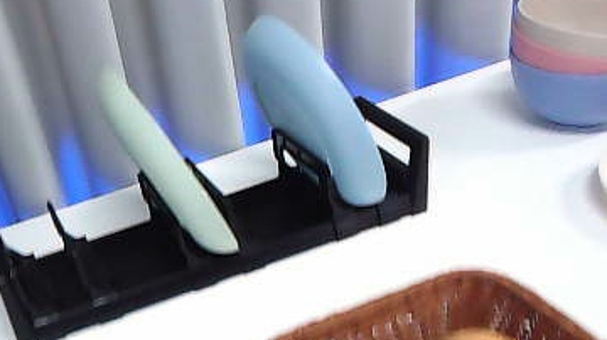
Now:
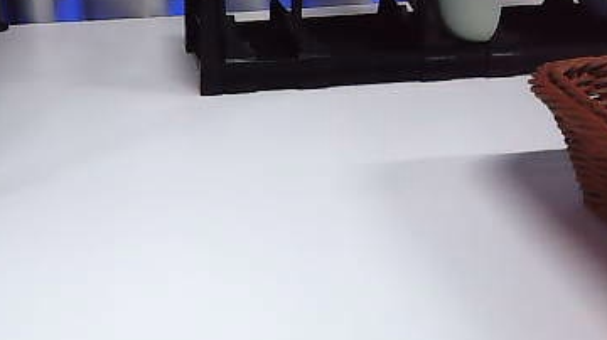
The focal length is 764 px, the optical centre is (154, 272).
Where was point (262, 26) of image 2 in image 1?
[60, 256]
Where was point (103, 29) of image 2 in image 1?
out of view
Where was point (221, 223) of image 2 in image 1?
out of view
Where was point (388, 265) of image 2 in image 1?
out of view
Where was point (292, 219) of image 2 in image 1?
out of view
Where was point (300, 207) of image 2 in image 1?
out of view
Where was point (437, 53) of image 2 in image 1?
[201, 266]
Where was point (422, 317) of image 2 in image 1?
out of view
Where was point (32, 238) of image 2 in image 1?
out of view
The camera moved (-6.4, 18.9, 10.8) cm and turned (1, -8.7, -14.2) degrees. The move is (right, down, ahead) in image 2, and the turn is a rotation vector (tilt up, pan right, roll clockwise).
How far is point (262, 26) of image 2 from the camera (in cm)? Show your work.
Match in image 1: (60, 256)
Lens distortion: small
With the camera's turn undone = (60, 256) rotated by (-1, 8.7, 14.2) degrees = (180, 261)
Parallax in y = 261 − 26 = 235 px
Pixels from centre = 261 − 272 = -11 px
Depth = (focal length × move down − pixels from centre × move ahead) ÷ parallax = (764 × 18.9 − (-11) × 10.8) ÷ 235 = (14439.6 − (-118.8)) ÷ 235 = 14558.4 ÷ 235 = 62.0 cm
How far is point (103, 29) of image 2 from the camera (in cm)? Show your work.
Match in image 1: out of view, so can't triangulate
Estimated depth ≈ 70.7 cm
